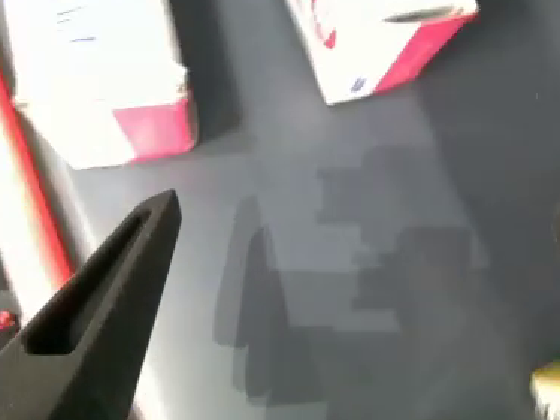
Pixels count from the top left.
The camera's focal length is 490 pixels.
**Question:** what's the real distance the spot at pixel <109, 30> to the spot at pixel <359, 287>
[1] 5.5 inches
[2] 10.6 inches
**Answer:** [1] 5.5 inches

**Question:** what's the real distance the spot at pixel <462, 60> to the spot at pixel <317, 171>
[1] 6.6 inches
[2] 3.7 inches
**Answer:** [2] 3.7 inches

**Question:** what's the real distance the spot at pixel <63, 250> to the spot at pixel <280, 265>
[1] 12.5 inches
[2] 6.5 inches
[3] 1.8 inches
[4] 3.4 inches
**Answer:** [4] 3.4 inches

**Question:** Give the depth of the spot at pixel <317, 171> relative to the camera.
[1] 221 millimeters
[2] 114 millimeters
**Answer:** [1] 221 millimeters

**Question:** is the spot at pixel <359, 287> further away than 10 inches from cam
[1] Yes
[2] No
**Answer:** [2] No

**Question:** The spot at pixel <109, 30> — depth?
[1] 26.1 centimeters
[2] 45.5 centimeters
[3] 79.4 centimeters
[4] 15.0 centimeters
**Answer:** [4] 15.0 centimeters

